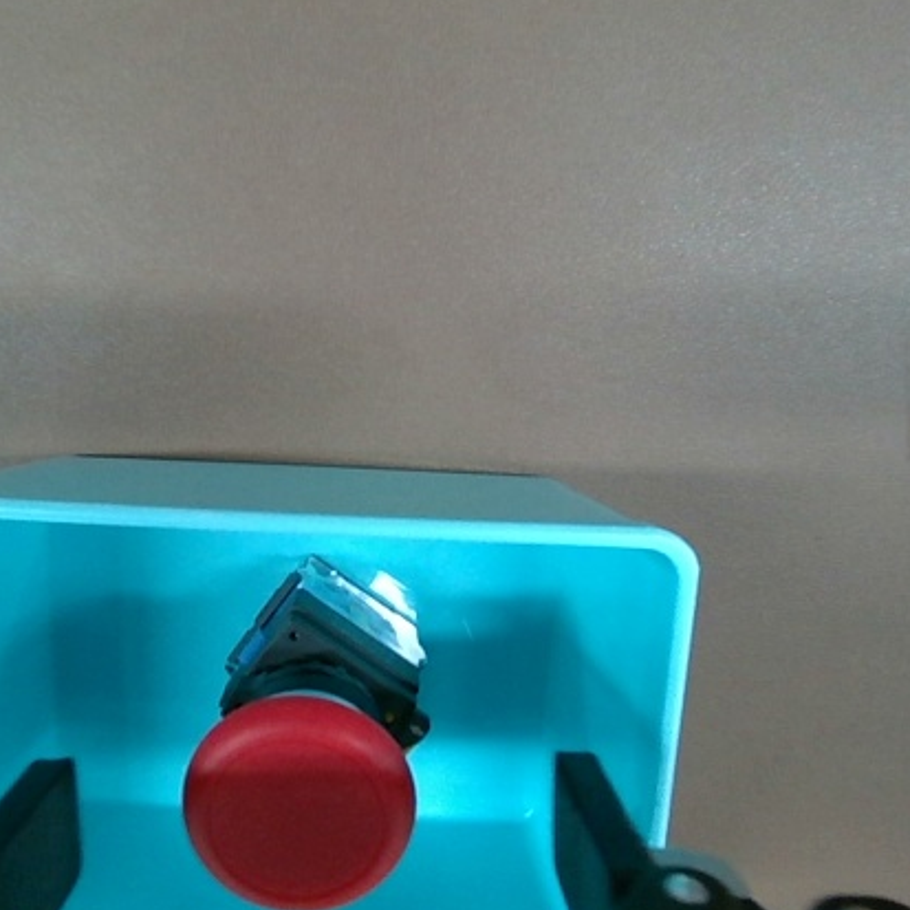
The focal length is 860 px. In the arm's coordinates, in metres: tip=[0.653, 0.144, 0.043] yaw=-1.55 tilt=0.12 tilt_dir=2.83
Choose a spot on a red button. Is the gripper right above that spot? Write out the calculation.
Red button: at (300, 787)
Spot straight below the gripper: (319, 779)
Error right in the picture ≈ 0.000 m
Error up in the picture ≈ 0.016 m
Picture right, in the arm's axes = (cos(yaw), sin(yaw)) = (cos(-1.55), sin(-1.55)) = (0.021, -1.000)
Picture up, in the arm's axes = (-sin(yaw), cos(yaw)) = (1.000, 0.021)
Move = error right * picture right + error up * picture up = 0.000 * (0.021, -1.000) + 0.016 * (1.000, 0.021) = (0.016, 0.000) m
Target = tip + move = (0.653, 0.144) + (0.016, 0.000) = (0.669, 0.144) m
Length of the move = sqrt(0.016^2 + 0.000^2) = 0.016 m
Lined up (within 0.02 m)? 0.016 < 0.02, so yes
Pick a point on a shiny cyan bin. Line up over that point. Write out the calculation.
Shiny cyan bin: at (53, 607)
Spot straight below the gripper: (319, 779)
Error right in the picture ≈ -0.071 m
Error up in the picture ≈ 0.016 m
Picture right, in the arm's axes = (cos(yaw), sin(yaw)) = (cos(-1.55), sin(-1.55)) = (0.021, -1.000)
Picture up, in the arm's axes = (-sin(yaw), cos(yaw)) = (1.000, 0.021)
Move = error right * picture right + error up * picture up = -0.071 * (0.021, -1.000) + 0.016 * (1.000, 0.021) = (0.015, 0.071) m
Target = tip + move = (0.653, 0.144) + (0.015, 0.071) = (0.668, 0.215) m
Length of the move = sqrt(0.015^2 + 0.071^2) = 0.073 m
Already lined up (within 0.02 m)? 0.073 >= 0.02, so no
